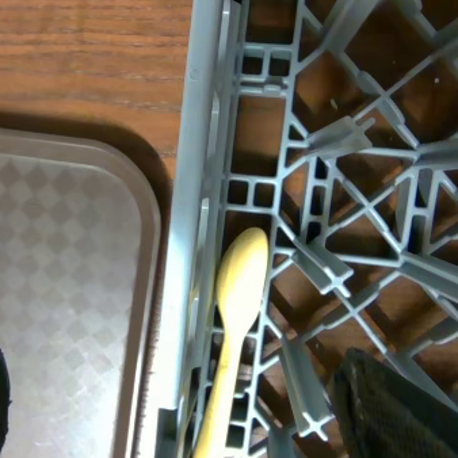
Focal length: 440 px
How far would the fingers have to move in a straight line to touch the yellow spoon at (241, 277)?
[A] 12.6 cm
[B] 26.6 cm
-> A
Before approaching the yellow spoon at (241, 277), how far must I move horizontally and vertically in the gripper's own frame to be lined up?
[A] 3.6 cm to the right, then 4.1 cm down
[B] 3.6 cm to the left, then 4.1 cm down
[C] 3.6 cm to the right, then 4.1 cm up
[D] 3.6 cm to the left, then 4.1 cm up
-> A
